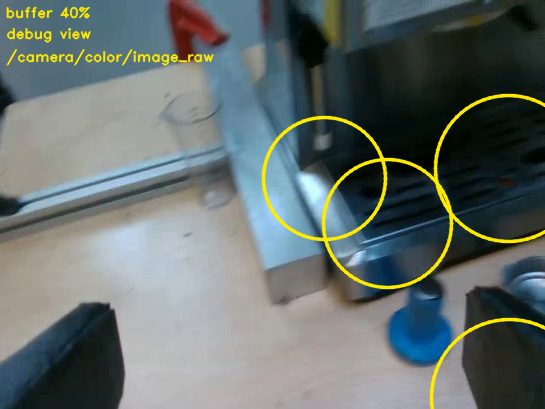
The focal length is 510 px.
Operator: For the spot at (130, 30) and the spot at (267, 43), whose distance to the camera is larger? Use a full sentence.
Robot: Looking at the spot at (130, 30) and the spot at (267, 43), the one further back is the spot at (130, 30).
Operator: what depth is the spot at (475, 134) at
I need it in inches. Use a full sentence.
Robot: The camera's distance to the spot at (475, 134) comes out to 19.4 inches.
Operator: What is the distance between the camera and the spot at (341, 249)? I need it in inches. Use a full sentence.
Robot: From the lens, the spot at (341, 249) is about 16.6 inches away.
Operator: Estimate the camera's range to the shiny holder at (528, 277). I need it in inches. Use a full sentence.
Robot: Relative to the camera, the shiny holder at (528, 277) sits at a depth of 16.3 inches.
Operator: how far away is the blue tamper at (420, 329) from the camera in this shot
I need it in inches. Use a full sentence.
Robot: The z-distance from the camera to the blue tamper at (420, 329) is 15.2 inches.
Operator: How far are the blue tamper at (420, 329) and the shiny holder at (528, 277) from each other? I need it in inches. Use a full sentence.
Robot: The direct distance between the blue tamper at (420, 329) and the shiny holder at (528, 277) works out to 4.1 inches.
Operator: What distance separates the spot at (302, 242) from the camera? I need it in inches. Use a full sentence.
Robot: The distance from the camera to the spot at (302, 242) is 17.1 inches.
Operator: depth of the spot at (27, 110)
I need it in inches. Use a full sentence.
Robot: Looking through the camera, the spot at (27, 110) is about 28.7 inches away.
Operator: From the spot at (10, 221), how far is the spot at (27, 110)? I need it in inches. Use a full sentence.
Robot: Between the spot at (10, 221) and the spot at (27, 110), the distance is 10.0 inches.
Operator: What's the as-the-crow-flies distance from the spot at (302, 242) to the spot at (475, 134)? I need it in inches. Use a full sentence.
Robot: The distance separating the spot at (302, 242) and the spot at (475, 134) is roughly 8.0 inches.
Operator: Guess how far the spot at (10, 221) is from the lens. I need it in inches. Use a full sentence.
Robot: The spot at (10, 221) appears at a camera distance of 21.3 inches.
